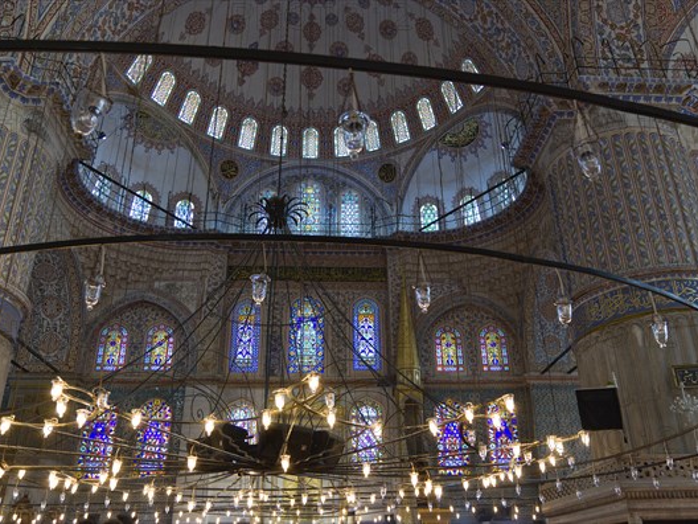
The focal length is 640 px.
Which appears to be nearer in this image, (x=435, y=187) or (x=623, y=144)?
(x=623, y=144)

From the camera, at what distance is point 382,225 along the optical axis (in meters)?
16.0

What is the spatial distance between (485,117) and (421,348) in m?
5.77

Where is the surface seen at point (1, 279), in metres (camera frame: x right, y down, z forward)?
(-4.94, 0.25, 9.16)

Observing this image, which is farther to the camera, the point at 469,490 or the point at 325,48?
the point at 325,48

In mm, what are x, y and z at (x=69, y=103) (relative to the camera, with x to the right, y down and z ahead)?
(-4704, -2659, 10809)

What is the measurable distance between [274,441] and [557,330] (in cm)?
985

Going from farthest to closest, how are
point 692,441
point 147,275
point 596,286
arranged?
point 147,275 > point 596,286 > point 692,441

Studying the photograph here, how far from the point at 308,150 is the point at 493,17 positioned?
6211mm

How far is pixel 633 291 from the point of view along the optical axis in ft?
29.5

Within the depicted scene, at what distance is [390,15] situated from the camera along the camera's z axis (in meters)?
15.5

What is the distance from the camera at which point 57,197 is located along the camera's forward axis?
42.1ft

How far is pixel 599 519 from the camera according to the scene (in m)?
7.98

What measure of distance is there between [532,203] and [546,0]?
416 centimetres

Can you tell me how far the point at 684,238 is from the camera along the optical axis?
364 inches

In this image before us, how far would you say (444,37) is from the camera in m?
15.2

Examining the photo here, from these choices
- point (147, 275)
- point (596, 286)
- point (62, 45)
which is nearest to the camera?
point (62, 45)

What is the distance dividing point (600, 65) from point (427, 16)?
5.84 meters

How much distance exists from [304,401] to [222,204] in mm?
11287

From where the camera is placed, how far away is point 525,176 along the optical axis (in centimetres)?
1418

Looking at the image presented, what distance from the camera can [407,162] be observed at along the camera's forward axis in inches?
641

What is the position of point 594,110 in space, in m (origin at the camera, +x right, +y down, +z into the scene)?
(3.98, -2.46, 10.27)

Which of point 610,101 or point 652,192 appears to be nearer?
point 610,101
